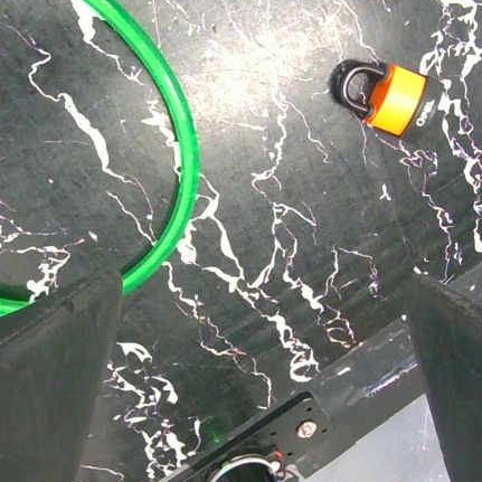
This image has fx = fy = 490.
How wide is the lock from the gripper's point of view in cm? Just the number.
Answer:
4.1
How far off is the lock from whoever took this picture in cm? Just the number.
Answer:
32.7
